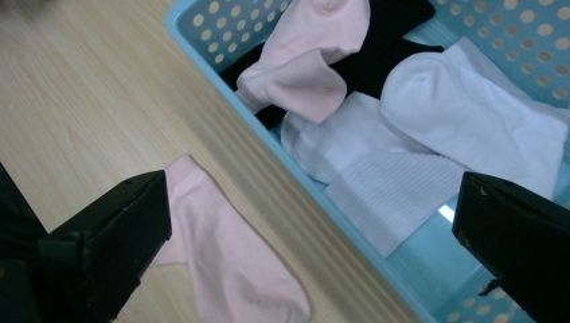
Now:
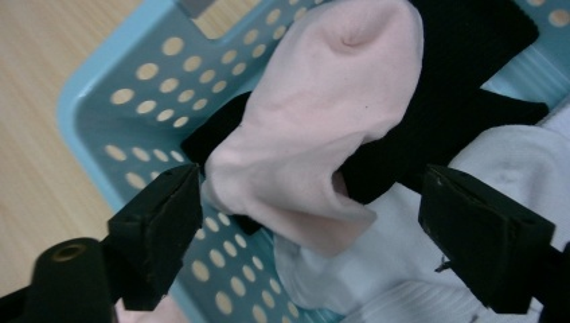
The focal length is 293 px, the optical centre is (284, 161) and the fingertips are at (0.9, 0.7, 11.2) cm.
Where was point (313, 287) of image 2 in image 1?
[310, 158]
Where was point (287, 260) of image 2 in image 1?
[291, 141]
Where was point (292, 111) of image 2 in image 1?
[293, 48]
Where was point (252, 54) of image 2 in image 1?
[266, 17]
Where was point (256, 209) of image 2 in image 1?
[274, 90]
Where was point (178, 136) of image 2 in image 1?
[216, 69]
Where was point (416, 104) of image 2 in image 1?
[367, 43]
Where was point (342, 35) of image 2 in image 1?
[322, 3]
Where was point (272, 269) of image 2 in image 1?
[281, 148]
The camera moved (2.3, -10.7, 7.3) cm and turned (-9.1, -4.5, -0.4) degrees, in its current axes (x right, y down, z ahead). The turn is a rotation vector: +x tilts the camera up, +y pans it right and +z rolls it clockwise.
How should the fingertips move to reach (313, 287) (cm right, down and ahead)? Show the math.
Match in image 1: (310, 158)
Lens distortion: small
Without the rotation = (310, 158) rotated by (9.1, 4.5, 0.4) degrees = (334, 111)
Parallax in y = 111 - 287 = -176 px
Pixels from centre = 111 - 161 = -50 px
Depth = (focal length * move down - pixels from centre * move ahead) / parallax = (293 * (-10.7) - (-50) * 7.3) / (-176) = (-3135.1 - (-365)) / (-176) = -2770.1 / (-176) = 15.7 cm
Right of the camera = (x - centre x) * depth / focal length = (313 - 284) * 15.7 / 293 = 1.6 cm
Down from the camera = (y - centre y) * depth / focal length = (287 - 161) * 15.7 / 293 = 6.8 cm
Offset = (right, down, depth) - fingertips = (1.6, 6.8, 15.7) - (0.9, 0.7, 11.2) = (0.7, 6.1, 4.5) cm
Between the fingers? no
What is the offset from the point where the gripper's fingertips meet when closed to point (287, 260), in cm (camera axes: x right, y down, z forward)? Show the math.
Match in image 1: (291, 141)
Lens distortion: small
Without the rotation = (291, 141) rotated by (9.1, 4.5, 0.4) degrees = (315, 93)
Parallax in y = 93 - 260 = -167 px
Pixels from centre = 93 - 161 = -68 px
Depth = (focal length * move down - pixels from centre * move ahead) / parallax = (293 * (-10.7) - (-68) * 7.3) / (-167) = (-3135.1 - (-496.4)) / (-167) = -2638.7 / (-167) = 15.8 cm
Right of the camera = (x - centre x) * depth / focal length = (287 - 284) * 15.8 / 293 = 0.2 cm
Down from the camera = (y - centre y) * depth / focal length = (260 - 161) * 15.8 / 293 = 5.3 cm
Offset = (right, down, depth) - fingertips = (0.2, 5.3, 15.8) - (0.9, 0.7, 11.2) = (-0.7, 4.6, 4.6) cm
Between the fingers? no
